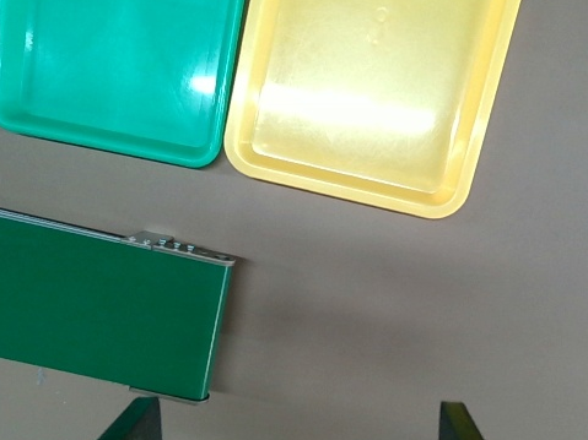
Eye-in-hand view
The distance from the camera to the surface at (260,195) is 54.1 cm.
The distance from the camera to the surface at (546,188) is 50.7 cm.
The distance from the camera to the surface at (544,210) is 51.0 cm.
